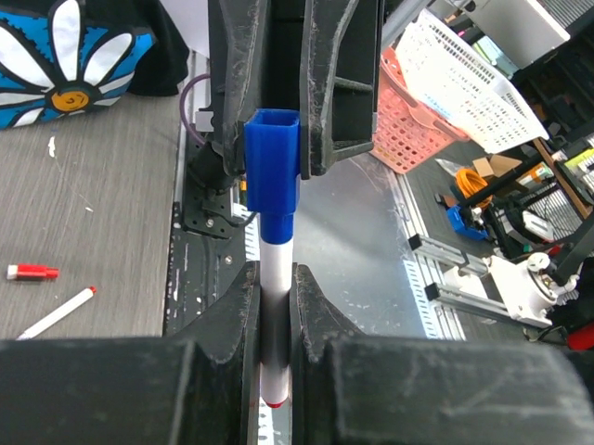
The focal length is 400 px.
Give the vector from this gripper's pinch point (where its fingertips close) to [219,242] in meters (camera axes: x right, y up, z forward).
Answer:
(-0.093, -0.008, 0.379)

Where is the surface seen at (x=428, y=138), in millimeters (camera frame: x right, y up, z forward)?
(287, 185, 897)

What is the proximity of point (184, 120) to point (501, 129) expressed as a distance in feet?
2.200

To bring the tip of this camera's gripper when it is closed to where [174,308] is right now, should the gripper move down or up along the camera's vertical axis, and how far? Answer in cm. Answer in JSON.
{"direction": "down", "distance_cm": 7.7}

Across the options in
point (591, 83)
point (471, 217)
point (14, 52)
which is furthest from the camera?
point (591, 83)

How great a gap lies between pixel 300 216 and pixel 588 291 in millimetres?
3259

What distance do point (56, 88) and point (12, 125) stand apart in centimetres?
6.6

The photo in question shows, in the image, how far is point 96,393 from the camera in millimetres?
31

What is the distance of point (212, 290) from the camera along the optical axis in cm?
48.0

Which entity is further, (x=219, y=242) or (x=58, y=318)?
(x=219, y=242)

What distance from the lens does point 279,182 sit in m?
0.095

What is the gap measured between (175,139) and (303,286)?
0.528 m

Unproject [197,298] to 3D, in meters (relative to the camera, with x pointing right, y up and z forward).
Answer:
(-0.117, -0.089, 0.462)

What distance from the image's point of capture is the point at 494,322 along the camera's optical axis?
0.904 m

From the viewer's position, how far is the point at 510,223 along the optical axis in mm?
3729

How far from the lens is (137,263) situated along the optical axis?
0.440m

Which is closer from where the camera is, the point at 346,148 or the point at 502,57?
the point at 346,148

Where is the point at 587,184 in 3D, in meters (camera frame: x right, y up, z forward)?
(2.021, 0.269, 2.881)

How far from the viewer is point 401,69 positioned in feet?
2.780

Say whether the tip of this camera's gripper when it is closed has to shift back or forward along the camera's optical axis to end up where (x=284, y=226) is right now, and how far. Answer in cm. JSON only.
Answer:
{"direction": "back", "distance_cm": 4.5}

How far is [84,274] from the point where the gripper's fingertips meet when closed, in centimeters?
32.5

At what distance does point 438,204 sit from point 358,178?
8.471 feet

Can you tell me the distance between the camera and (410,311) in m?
0.715

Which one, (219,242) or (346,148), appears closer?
(346,148)

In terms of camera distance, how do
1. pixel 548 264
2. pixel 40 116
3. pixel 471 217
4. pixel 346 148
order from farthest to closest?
pixel 471 217
pixel 548 264
pixel 40 116
pixel 346 148

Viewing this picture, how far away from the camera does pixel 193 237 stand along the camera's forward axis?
1.668ft

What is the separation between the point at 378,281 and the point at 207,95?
438 mm
